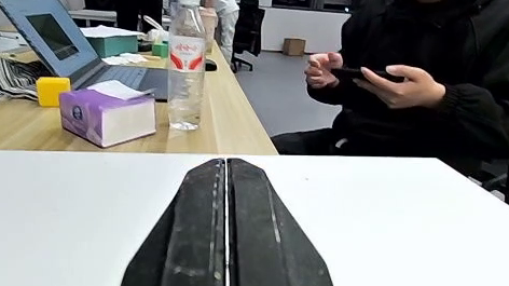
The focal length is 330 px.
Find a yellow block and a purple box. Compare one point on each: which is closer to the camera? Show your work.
Yellow block: at (50, 86), depth ≈ 63.9 cm
Purple box: at (108, 120), depth ≈ 47.2 cm
Compare the depths: 47.2 < 63.9
Closer: purple box
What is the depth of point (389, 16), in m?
0.846
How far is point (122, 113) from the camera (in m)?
0.489
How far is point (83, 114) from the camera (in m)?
0.492
